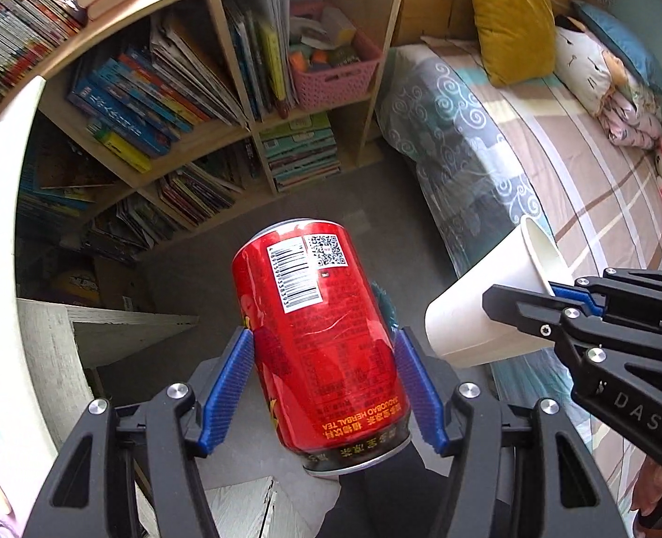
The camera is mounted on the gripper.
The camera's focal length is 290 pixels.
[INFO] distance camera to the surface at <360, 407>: 98 mm.
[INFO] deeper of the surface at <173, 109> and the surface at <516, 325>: The surface at <173, 109>.
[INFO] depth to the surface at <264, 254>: 122 mm.
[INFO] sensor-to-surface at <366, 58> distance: 487 mm.
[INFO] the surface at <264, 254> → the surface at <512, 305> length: 114 mm.
